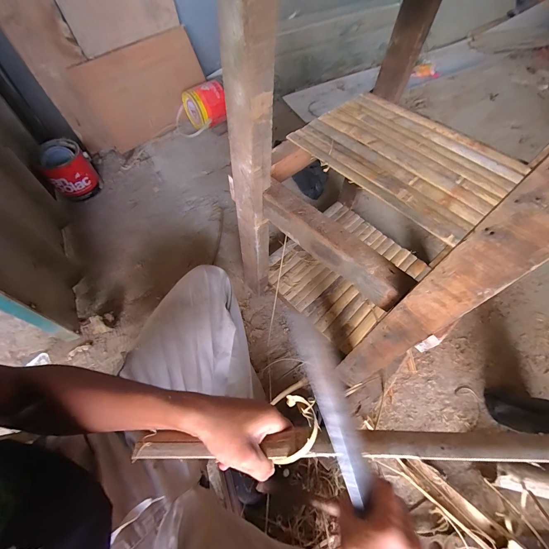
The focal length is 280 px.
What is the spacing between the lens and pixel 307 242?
1.625 ft

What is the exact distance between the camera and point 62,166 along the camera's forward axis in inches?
37.15

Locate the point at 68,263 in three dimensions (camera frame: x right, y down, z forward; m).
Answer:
(-0.619, -0.034, 0.853)

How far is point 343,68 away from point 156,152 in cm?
99.2

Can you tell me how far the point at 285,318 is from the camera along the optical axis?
82.2 centimetres

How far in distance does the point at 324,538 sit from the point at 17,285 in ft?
2.784

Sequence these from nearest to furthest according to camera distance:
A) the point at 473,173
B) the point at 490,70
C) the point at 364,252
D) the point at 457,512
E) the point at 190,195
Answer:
1. the point at 364,252
2. the point at 473,173
3. the point at 457,512
4. the point at 190,195
5. the point at 490,70

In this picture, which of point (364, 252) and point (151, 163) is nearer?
point (364, 252)

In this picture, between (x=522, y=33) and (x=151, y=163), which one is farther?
(x=522, y=33)

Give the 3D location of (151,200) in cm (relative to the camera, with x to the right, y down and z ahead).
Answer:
(-46.6, -28.2, 108.1)

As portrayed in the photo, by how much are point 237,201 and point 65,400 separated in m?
0.404

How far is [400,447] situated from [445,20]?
7.219 ft

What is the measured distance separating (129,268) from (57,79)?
699mm

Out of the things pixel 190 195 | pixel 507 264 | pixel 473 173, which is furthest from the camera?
pixel 190 195

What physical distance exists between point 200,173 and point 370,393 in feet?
3.119

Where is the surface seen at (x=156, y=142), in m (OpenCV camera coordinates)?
(-0.483, -0.541, 1.165)

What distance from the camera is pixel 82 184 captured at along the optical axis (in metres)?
1.012

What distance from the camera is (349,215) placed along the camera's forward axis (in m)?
0.928

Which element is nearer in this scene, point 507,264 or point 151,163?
point 507,264

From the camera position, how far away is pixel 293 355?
780 mm

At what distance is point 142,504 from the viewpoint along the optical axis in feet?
1.102

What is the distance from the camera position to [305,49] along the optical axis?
130.9 cm

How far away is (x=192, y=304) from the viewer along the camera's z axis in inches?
22.39
